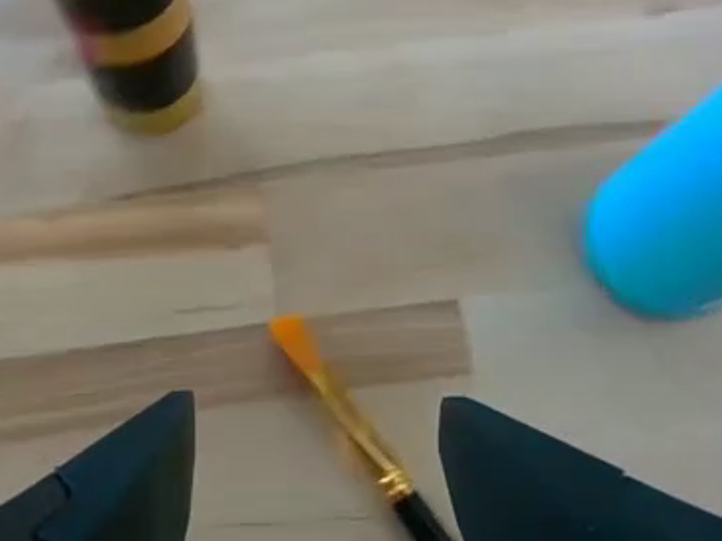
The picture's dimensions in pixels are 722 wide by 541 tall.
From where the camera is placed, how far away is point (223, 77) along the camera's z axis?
0.660ft

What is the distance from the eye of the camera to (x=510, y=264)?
19.7 cm

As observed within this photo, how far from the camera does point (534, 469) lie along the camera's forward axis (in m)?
0.08

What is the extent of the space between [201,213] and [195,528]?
8.9cm

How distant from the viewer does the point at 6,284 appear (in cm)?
17.1

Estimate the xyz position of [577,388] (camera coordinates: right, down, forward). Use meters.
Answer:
(0.060, 0.034, 0.190)

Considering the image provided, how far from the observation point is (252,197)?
7.51 inches

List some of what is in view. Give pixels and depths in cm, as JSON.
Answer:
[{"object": "brush", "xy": [364, 449], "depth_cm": 17.4}]

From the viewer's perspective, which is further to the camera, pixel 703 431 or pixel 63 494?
pixel 703 431

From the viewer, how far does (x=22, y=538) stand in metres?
0.05

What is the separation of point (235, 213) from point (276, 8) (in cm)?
7.3

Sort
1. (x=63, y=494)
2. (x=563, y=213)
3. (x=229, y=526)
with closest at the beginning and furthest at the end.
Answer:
(x=63, y=494) < (x=229, y=526) < (x=563, y=213)

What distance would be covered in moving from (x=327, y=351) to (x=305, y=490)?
0.127 ft

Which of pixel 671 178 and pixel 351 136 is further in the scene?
pixel 351 136

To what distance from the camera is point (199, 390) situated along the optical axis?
172mm

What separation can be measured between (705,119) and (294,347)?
11.3 centimetres

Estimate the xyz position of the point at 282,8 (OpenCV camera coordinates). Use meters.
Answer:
(-0.027, -0.085, 0.211)

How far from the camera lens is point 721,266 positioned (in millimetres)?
164
